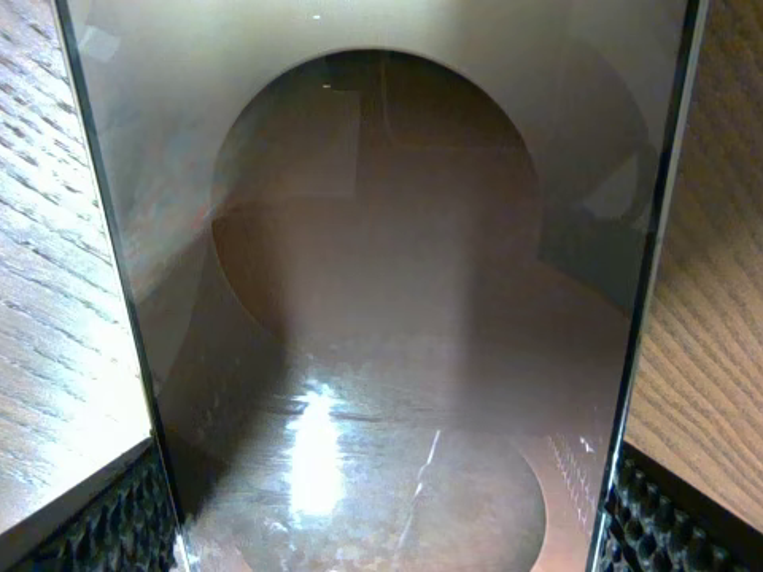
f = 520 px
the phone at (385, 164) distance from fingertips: 6 cm.
